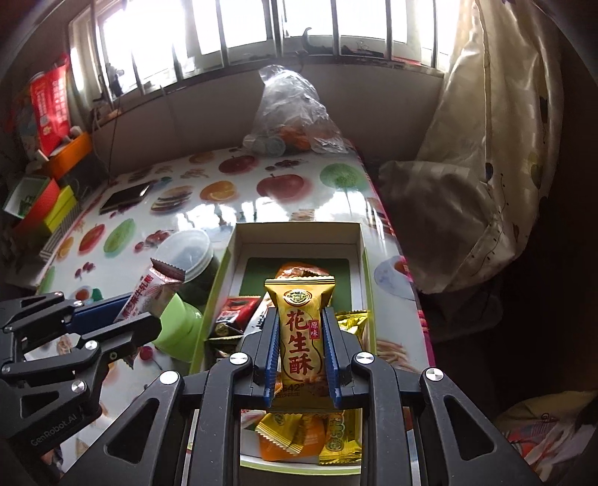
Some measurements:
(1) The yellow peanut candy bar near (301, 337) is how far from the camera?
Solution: Roughly 10.6 cm
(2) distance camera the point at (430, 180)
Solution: Roughly 45.6 cm
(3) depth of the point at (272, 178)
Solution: Roughly 40.7 cm
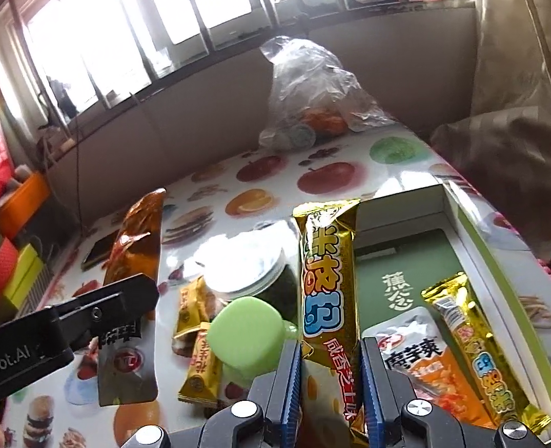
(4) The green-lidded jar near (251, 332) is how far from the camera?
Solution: Roughly 18.6 cm
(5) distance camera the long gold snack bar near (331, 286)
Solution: Roughly 12.1 cm
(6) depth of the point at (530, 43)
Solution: Roughly 41.0 cm
